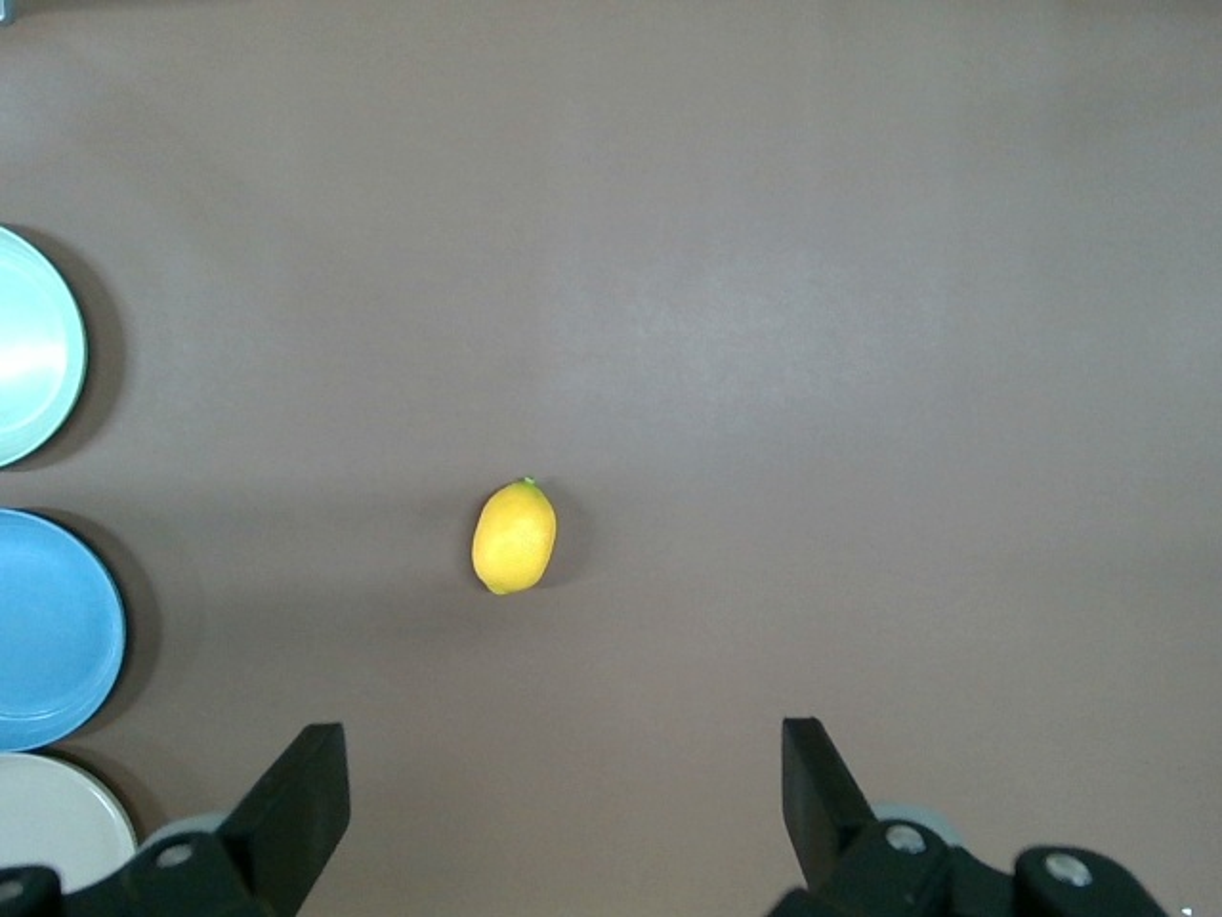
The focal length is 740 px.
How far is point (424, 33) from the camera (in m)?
0.583
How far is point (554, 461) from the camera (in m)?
0.612
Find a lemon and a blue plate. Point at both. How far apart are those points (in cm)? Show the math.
Lemon: at (516, 530), depth ≈ 55.8 cm
Blue plate: at (62, 606), depth ≈ 59.7 cm
Difference across the image ≈ 38.3 cm
Depth difference = 59.7 - 55.8 = 3.9 cm
Straight-line distance = √(difference across the image² + depth difference²) = √(38.3² + 3.9²) = 38.5 cm
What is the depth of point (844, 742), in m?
0.636
